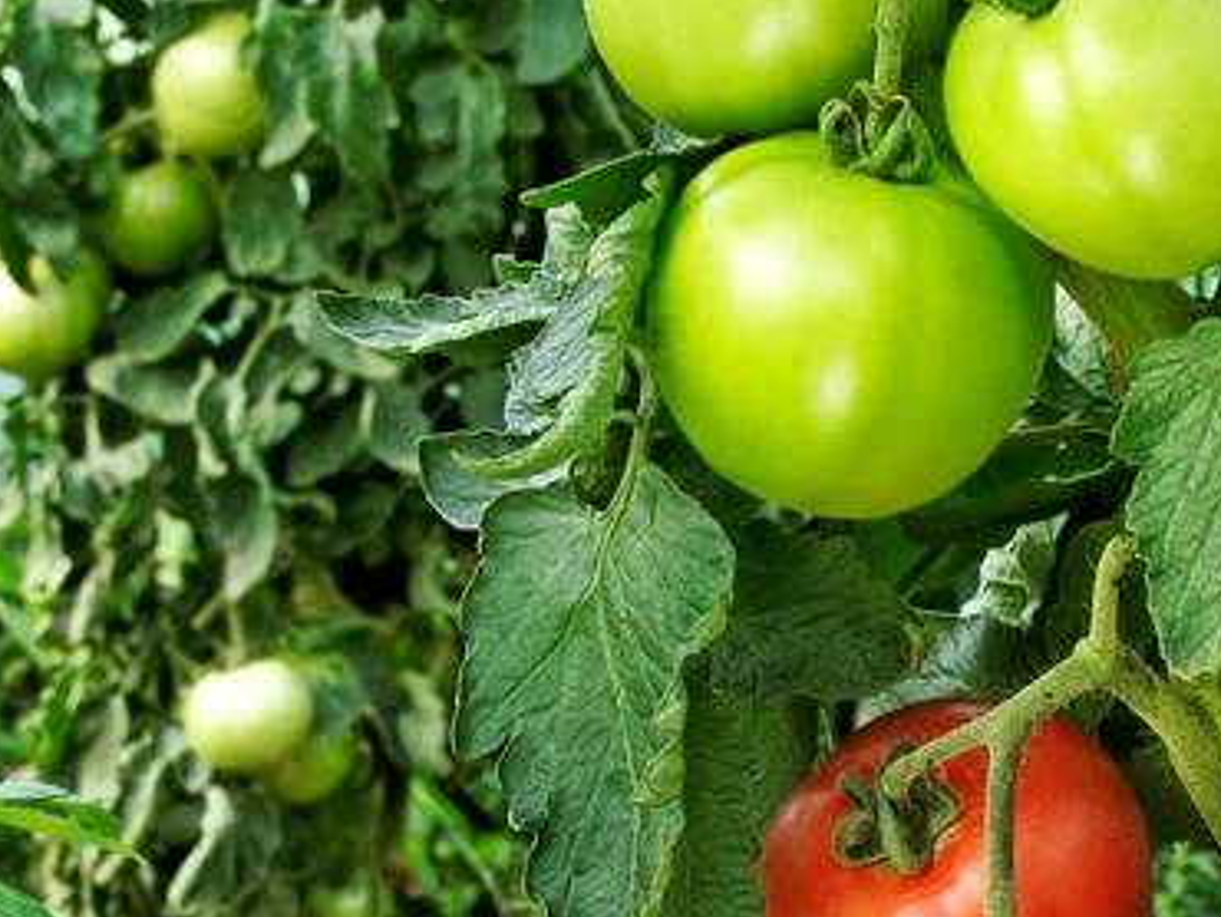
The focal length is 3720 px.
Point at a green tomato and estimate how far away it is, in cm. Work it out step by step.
Location: (843, 328)
Edge pixels: (655, 268), (1031, 390)
Span in pixels = √((1031 − 655)² + (390 − 268)²) = 395 px
Physical span ≈ 7.6 cm
Distance from the camera = focal length × physical span ÷ span in pixels = 3720 × 7.6 ÷ 395 = 71.6 cm
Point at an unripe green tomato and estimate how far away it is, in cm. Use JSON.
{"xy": [1156, 94], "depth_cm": 67.0}
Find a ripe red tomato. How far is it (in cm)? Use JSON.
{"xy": [945, 902], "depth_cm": 79.4}
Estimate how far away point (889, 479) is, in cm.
73.2
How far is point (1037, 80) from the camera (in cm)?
68.0
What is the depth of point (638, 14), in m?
0.723
